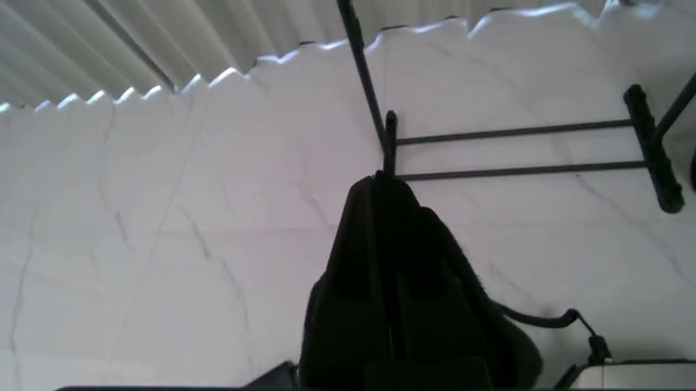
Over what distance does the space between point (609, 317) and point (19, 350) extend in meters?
1.736

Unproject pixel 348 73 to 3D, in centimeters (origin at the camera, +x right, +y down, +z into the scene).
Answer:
(1.0, -49.5, 141.3)

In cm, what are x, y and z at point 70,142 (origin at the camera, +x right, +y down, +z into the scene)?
(-129.3, -25.5, 164.1)

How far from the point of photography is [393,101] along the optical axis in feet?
4.239

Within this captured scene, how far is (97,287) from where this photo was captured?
3.982ft

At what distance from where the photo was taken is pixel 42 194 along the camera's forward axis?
1522mm

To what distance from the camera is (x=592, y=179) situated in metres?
0.975

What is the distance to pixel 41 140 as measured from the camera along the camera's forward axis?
1705mm

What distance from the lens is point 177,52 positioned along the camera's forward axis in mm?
1458

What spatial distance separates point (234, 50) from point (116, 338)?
1116 millimetres

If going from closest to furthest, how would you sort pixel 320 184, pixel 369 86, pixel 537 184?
1. pixel 369 86
2. pixel 537 184
3. pixel 320 184

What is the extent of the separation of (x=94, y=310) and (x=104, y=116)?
3.134 ft

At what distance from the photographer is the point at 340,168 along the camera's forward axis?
1.210m

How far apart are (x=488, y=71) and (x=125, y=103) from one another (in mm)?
1608

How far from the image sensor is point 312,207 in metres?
1.165

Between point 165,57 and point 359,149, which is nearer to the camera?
point 359,149

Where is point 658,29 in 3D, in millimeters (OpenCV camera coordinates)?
(1027, -552, 1158)

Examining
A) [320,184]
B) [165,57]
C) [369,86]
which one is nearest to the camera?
[369,86]

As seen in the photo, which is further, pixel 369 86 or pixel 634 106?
pixel 634 106

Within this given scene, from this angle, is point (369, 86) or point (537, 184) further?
point (537, 184)

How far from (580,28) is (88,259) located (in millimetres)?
1954

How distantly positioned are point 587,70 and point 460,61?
1.344 ft

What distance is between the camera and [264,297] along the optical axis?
1043mm
